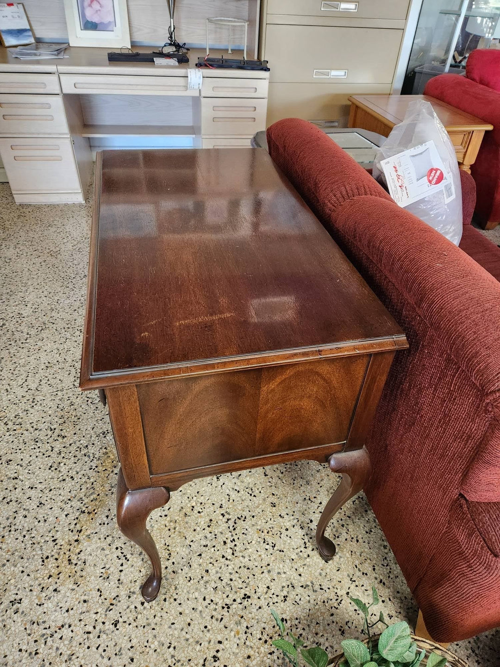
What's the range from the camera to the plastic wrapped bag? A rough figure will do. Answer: 6 ft
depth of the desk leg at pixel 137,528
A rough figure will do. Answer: 4 ft
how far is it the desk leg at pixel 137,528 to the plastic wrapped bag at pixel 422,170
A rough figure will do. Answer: 4 ft
